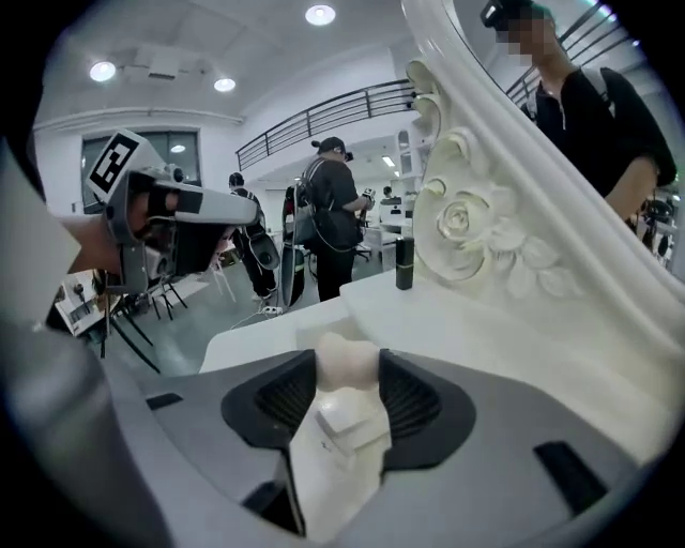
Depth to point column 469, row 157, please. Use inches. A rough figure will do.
5

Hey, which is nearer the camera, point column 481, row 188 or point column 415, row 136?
point column 481, row 188

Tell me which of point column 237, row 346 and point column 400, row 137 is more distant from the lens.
point column 400, row 137

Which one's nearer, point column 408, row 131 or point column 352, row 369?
point column 352, row 369

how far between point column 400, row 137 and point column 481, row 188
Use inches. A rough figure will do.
83

